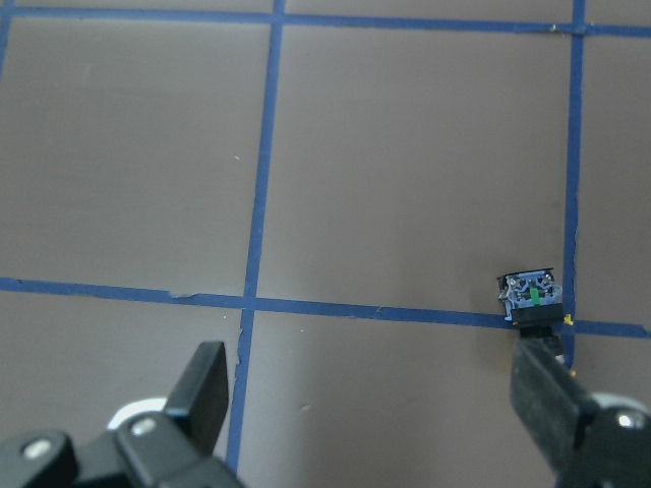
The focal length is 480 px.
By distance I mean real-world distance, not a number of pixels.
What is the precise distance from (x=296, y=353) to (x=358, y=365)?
48 millimetres

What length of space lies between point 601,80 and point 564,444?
0.351 m

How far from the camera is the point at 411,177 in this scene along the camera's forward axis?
14.65 inches

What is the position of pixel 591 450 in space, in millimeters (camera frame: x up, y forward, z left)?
(-39, 88, -48)

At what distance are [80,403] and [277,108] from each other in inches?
10.97

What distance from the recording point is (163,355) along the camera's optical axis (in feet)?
1.209

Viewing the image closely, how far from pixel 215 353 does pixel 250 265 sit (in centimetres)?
23.7

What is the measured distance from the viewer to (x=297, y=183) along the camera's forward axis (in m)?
0.377

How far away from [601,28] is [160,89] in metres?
0.360

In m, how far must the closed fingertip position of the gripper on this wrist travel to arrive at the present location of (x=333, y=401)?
0.213

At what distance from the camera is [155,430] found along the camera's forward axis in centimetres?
10.0

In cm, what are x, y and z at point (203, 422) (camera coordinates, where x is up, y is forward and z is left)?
(-4.6, 12.1, 3.3)

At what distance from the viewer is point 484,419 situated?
34.8cm

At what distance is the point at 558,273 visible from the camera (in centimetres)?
35.7

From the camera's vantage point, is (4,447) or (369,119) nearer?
(4,447)

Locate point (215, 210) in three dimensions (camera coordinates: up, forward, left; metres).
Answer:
(0.025, 0.379, 0.094)

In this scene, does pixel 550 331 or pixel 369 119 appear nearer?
pixel 550 331

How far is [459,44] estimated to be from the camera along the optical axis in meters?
0.382

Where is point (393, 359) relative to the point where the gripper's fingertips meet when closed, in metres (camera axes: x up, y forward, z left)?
(-0.049, 0.198, -0.033)

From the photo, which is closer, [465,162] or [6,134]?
[465,162]

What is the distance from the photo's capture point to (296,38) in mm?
391

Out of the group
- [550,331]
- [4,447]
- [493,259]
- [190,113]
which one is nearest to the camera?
[4,447]

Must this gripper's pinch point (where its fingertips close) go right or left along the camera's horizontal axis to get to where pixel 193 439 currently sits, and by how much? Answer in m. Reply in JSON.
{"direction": "left", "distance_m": 0.044}

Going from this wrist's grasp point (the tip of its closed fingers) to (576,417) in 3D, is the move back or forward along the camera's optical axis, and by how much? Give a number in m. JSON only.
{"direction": "back", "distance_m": 0.052}

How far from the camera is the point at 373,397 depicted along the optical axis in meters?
0.355

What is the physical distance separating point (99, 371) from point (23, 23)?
304 mm

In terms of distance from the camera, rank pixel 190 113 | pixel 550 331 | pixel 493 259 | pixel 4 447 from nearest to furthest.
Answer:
pixel 4 447, pixel 550 331, pixel 493 259, pixel 190 113
